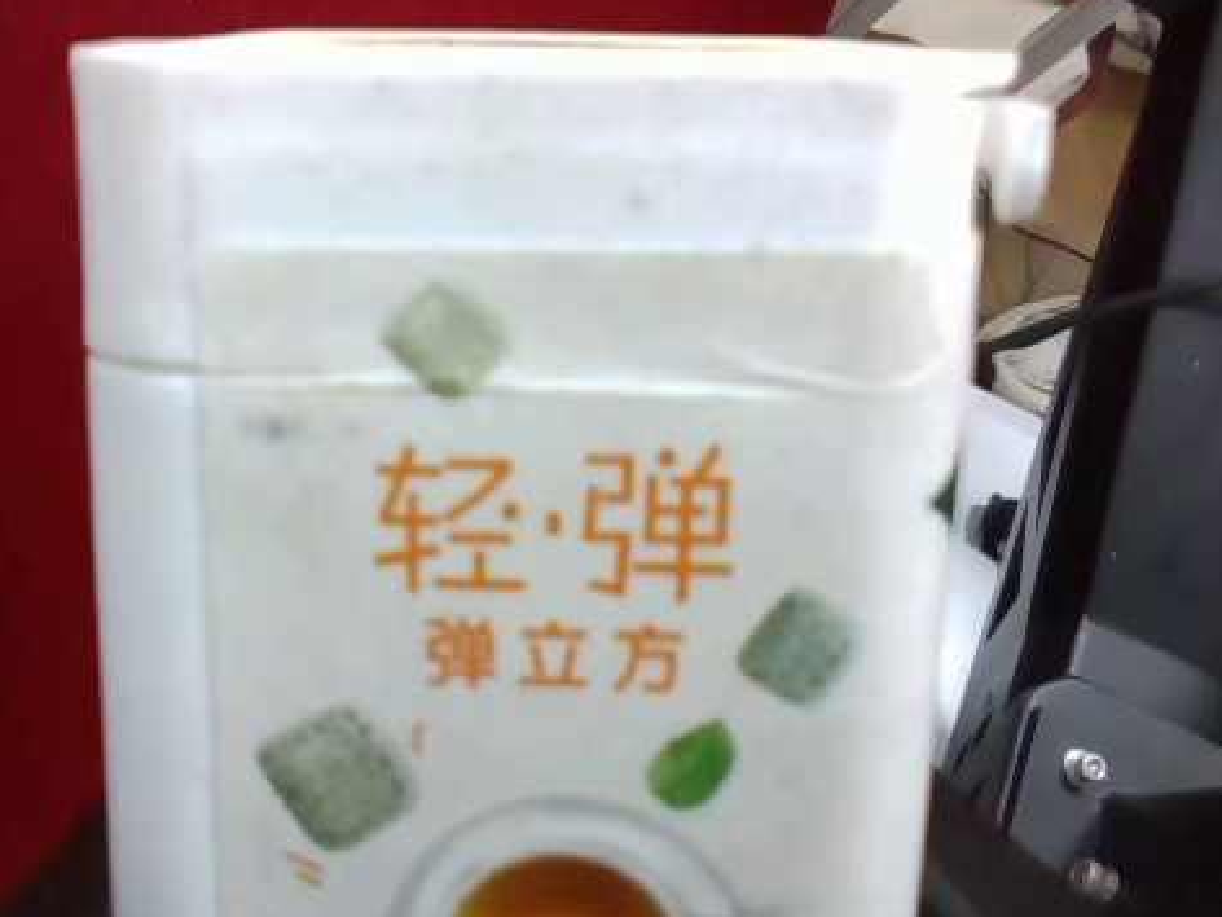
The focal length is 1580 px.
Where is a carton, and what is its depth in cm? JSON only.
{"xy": [529, 496], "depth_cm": 7.4}
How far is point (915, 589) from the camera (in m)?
0.075
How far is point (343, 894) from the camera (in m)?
0.077
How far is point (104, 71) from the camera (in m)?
0.072
